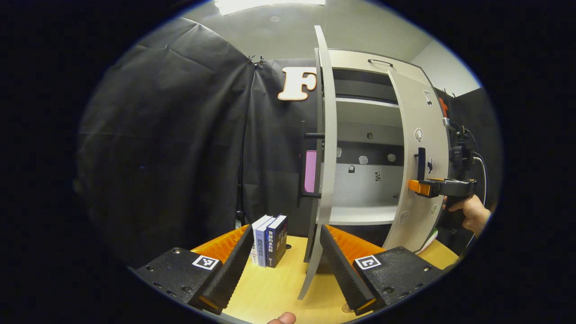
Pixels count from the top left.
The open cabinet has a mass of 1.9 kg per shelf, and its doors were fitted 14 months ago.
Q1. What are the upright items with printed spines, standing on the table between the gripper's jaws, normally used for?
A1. They look like books, which are normally used for reading.

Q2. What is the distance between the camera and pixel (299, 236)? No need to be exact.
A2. Approx. 785mm.

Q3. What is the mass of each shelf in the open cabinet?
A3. Each shelf has a mass of 1.9 kg.

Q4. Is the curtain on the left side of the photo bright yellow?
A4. No

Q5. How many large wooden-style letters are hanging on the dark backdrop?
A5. There is one large letter on the backdrop.

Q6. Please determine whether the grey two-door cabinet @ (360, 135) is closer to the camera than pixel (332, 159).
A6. No.

